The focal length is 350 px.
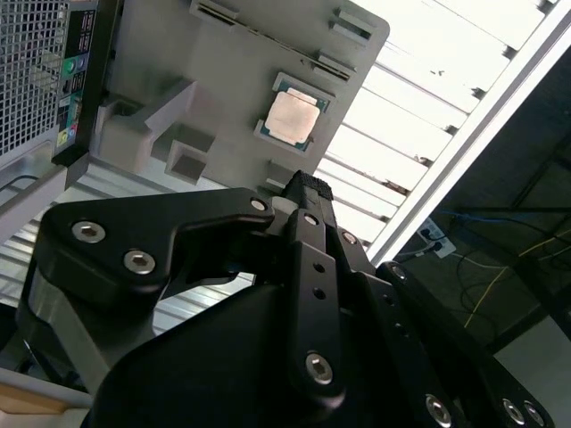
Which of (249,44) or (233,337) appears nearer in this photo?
(233,337)

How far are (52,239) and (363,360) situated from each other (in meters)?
0.07

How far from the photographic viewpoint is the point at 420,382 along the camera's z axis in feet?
0.24

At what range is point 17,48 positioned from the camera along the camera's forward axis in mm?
223

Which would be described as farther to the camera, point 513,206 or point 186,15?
point 513,206

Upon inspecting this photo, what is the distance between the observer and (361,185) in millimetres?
389

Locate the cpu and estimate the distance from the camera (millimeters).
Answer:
(293, 116), 330 millimeters

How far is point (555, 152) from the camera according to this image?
1.17 metres

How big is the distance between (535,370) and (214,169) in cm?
181.4

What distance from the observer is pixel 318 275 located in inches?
3.58

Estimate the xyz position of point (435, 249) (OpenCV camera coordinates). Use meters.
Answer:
(0.609, 0.152, 1.415)

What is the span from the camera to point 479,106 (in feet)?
1.10

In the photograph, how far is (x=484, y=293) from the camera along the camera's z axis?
155.4 cm

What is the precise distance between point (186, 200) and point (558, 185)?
1.51 m

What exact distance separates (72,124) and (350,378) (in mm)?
358

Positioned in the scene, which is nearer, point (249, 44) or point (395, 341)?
point (395, 341)

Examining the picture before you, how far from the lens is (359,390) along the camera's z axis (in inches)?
2.84

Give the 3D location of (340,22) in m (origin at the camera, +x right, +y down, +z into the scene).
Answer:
(0.046, -0.153, 0.285)
